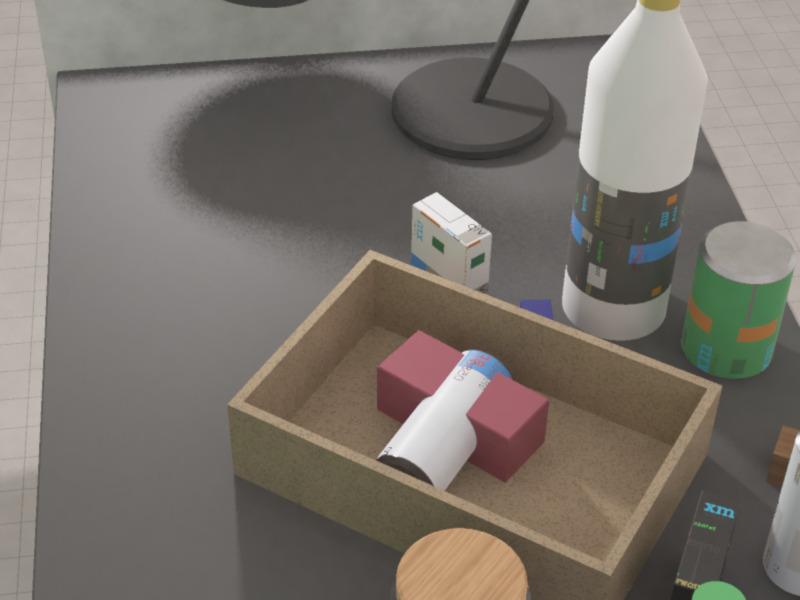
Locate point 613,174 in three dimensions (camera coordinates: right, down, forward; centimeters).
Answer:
(16.1, -9.5, 113.6)

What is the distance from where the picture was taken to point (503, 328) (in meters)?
1.172

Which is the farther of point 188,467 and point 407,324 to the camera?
point 407,324

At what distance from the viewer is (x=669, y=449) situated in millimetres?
1150

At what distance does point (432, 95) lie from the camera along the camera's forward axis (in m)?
1.472

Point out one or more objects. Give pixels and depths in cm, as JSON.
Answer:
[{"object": "box", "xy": [450, 243], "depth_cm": 121.8}]

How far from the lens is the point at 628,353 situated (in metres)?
1.124

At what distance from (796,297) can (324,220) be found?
1061 millimetres

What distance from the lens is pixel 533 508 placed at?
110.5cm

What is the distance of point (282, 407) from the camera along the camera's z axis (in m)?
1.146

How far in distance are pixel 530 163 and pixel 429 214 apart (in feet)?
0.738

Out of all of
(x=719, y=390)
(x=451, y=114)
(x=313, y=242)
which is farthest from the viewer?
(x=451, y=114)

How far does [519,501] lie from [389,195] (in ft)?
1.244

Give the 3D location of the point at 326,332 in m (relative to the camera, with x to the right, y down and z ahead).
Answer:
(-0.057, 0.025, 1.170)

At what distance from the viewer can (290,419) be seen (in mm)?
1168

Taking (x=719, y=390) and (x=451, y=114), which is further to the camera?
(x=451, y=114)

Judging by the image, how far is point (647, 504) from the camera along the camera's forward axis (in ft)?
3.333

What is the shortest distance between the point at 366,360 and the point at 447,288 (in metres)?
0.096
